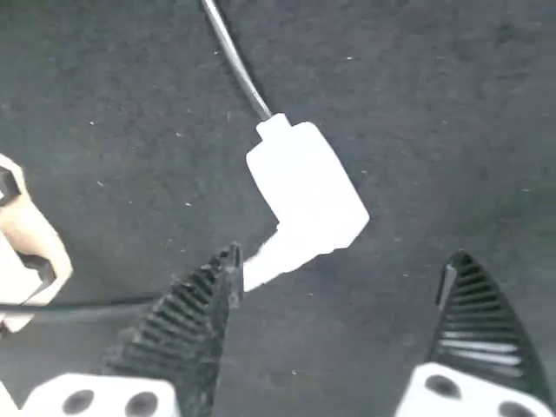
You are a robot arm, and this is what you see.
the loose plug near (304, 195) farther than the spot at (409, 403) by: 10.7 centimetres
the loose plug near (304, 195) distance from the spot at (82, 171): 10.2 centimetres
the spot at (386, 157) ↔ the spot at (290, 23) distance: 6.7 centimetres
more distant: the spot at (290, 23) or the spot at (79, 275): the spot at (79, 275)
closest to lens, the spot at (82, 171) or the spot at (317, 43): the spot at (317, 43)
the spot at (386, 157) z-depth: 17.0 centimetres
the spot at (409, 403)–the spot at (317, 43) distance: 12.4 centimetres
